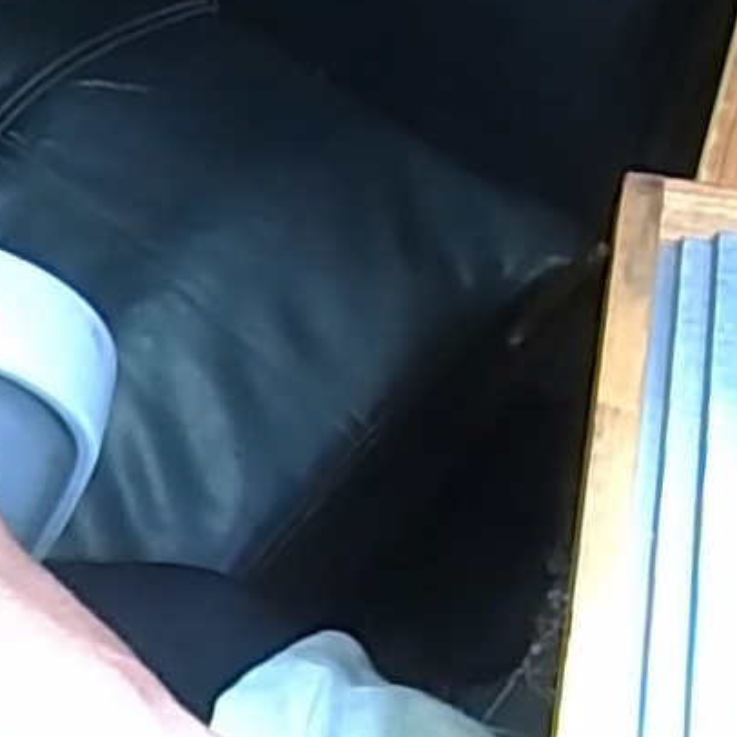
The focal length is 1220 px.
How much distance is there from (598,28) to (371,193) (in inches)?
7.34

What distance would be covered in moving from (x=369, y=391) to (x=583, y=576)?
478 millimetres

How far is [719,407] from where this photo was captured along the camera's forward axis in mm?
318

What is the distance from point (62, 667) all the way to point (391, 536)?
62.3 centimetres

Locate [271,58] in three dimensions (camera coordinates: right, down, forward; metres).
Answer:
(-0.072, -0.233, 0.912)

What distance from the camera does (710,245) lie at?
0.35 metres

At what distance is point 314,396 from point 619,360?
452 millimetres

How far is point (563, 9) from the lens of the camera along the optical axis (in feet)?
2.61

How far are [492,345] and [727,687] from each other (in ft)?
1.74

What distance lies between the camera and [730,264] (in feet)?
1.12

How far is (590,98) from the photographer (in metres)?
0.83

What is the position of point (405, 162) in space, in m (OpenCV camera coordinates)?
(0.027, -0.143, 0.837)

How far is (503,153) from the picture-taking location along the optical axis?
880mm

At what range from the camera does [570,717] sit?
27.3cm

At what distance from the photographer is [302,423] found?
74.5cm

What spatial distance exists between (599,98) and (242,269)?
0.884 ft

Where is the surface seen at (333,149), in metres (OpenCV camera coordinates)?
(-0.024, -0.153, 0.848)

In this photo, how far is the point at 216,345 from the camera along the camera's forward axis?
76.8 cm
